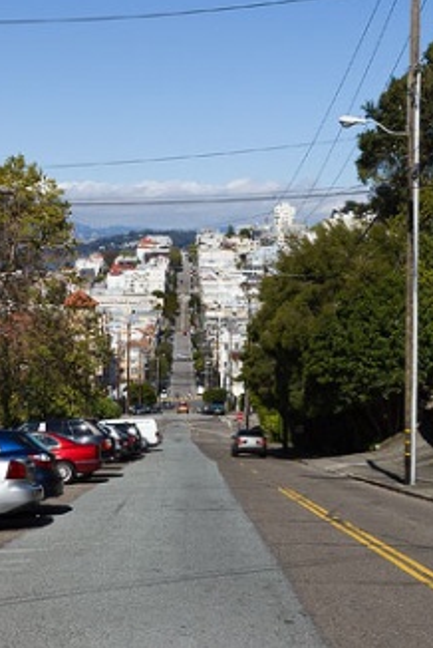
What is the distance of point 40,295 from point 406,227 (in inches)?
1245

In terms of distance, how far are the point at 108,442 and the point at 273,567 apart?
75.1ft

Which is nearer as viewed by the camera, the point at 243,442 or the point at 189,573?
the point at 189,573

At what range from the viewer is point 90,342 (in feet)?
130

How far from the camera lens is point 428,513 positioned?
57.0ft

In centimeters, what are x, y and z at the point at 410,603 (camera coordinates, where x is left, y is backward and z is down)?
(-163, -894, 234)

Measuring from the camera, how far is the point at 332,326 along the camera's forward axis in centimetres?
3607

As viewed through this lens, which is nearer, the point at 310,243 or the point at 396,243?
the point at 396,243

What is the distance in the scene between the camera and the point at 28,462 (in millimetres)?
15623

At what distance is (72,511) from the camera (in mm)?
18483

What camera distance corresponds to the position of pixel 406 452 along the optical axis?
39.8ft

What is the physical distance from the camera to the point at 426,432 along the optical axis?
22.9ft

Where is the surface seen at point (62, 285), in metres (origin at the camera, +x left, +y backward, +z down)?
(5.30, -37.54, -1.32)

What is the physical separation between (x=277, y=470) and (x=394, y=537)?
20958mm

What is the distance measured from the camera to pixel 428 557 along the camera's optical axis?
38.7 feet

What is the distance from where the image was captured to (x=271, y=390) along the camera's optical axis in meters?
56.5

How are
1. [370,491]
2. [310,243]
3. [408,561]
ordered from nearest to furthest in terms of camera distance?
[408,561] → [370,491] → [310,243]

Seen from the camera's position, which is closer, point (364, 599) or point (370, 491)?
point (364, 599)

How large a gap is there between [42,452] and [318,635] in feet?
34.4

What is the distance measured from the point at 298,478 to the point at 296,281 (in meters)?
17.8

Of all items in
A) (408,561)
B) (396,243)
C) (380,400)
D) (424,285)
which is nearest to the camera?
(424,285)

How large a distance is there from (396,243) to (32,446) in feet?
34.4

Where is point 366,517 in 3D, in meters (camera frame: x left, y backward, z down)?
(-2.37, -16.88, 3.05)
